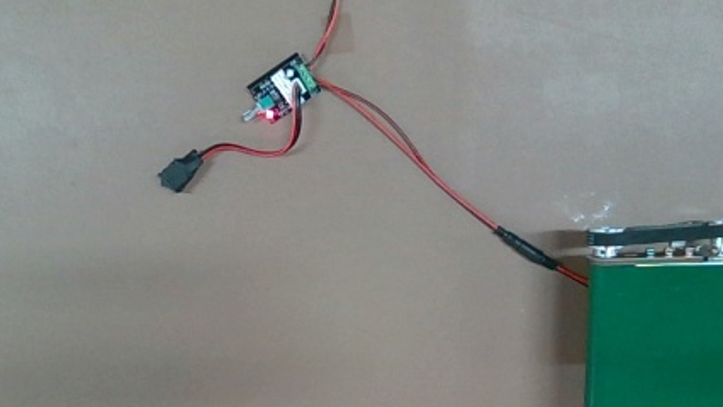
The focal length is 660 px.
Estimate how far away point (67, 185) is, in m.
0.551
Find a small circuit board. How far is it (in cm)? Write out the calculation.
Position in the image: (289, 80)
Opposite edges: (243, 116), (309, 71)
Apparent size = sqrt((309 - 243)**2 + (116 - 71)**2) = 80 px
Physical size ~ 6.4 cm
Depth = focal length * physical size / apparent size = 660 * 6.4 / 80 = 52.8 cm
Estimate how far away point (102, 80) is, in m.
0.532
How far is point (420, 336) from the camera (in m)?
0.571
